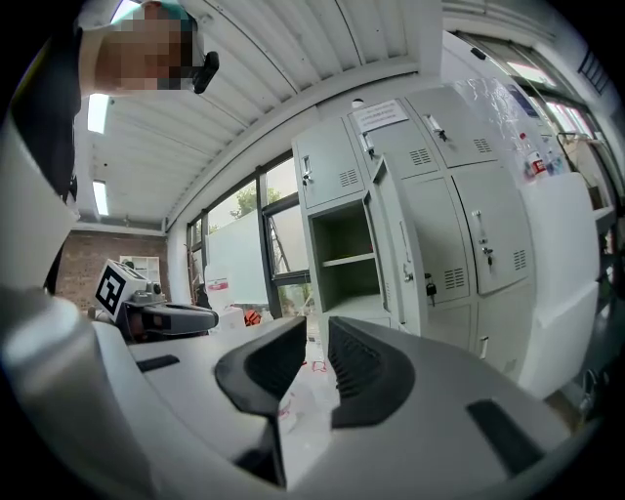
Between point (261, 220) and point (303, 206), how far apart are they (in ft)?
4.05

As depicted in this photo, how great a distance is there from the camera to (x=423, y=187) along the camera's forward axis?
428 mm

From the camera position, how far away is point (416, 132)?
1.405 feet

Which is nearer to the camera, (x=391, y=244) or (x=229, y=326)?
(x=391, y=244)

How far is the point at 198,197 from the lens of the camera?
2185 millimetres

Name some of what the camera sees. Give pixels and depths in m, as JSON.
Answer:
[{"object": "door", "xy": [391, 254], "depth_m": 0.365}]

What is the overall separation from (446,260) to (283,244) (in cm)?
159.5

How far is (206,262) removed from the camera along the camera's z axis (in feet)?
8.16

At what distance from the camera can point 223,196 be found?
2.32 metres

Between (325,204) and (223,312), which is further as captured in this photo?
(223,312)

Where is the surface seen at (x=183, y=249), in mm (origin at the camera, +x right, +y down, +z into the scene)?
(-3180, 60, 2852)

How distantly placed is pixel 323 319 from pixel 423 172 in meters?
0.69

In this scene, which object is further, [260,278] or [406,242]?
[260,278]

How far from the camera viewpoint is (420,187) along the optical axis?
1.419 feet

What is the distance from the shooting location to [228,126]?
133.9 cm

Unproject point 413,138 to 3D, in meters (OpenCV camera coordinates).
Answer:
(0.382, -0.425, 0.436)

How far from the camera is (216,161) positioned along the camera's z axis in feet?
5.67

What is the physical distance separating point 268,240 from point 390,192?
1578mm
